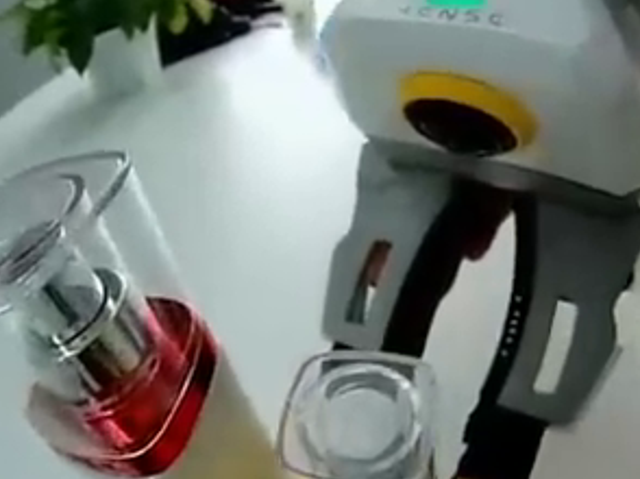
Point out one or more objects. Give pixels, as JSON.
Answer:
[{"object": "red band", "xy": [146, 419]}, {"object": "small clear-capped bottle", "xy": [360, 445]}]

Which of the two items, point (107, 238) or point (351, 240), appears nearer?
point (107, 238)

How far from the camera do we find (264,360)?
241 mm

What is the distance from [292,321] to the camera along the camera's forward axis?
0.855 feet

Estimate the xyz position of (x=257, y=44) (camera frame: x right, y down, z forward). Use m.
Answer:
(-0.128, -0.391, 0.859)

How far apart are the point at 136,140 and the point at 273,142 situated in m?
0.209

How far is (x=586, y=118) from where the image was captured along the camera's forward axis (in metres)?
0.070

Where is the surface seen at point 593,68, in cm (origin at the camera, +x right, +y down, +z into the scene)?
(4.3, -2.9, 6.1)

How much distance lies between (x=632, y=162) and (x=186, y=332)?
0.317 ft

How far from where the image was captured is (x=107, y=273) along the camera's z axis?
0.233 ft

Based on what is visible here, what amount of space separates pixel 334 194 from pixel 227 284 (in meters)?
0.115

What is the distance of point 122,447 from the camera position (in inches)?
2.82

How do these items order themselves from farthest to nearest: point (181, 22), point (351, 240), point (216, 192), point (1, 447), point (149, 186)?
point (181, 22) → point (149, 186) → point (216, 192) → point (1, 447) → point (351, 240)

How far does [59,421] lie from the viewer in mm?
70

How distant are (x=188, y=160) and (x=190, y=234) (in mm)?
140

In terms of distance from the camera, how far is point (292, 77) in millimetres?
631

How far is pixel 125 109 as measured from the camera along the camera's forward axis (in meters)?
0.677

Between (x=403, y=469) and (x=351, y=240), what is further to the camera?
(x=351, y=240)
